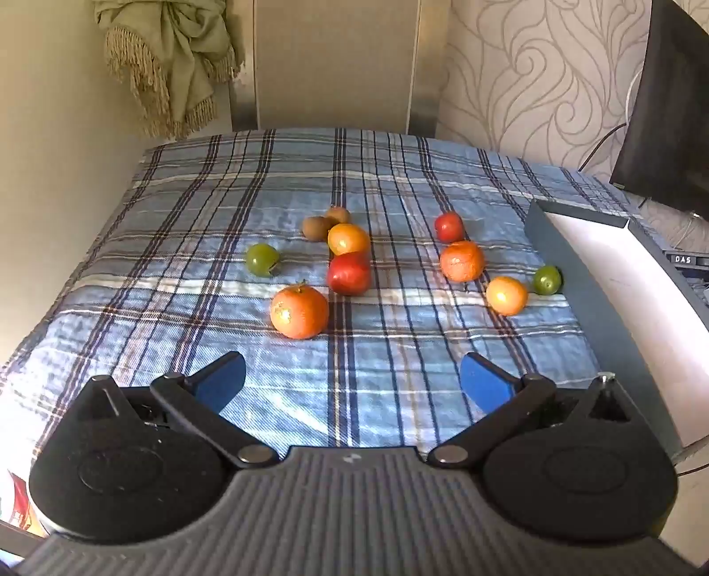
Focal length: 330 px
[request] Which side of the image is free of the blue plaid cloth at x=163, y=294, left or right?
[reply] Right.
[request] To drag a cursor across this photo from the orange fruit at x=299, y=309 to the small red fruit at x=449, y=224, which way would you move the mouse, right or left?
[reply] Right.
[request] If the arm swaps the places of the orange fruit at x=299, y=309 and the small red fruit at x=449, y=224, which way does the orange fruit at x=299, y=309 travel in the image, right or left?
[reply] Right.
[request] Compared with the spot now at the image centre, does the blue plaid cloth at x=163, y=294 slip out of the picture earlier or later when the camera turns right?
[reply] Earlier.
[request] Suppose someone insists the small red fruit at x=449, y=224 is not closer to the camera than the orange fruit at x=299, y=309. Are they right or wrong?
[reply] Right.
